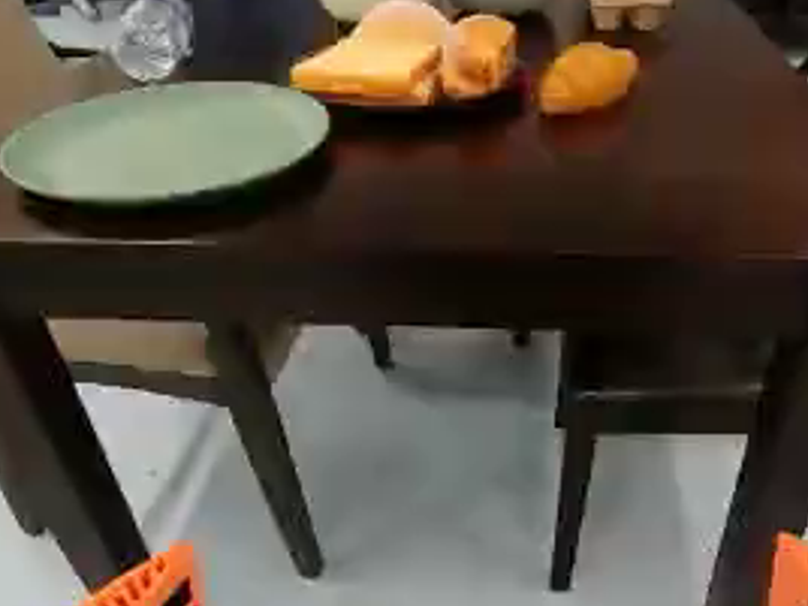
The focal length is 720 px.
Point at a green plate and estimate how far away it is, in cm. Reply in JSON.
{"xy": [188, 140], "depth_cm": 59.0}
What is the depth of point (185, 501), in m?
1.181
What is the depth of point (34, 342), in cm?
55.7
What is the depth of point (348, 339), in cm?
152.7
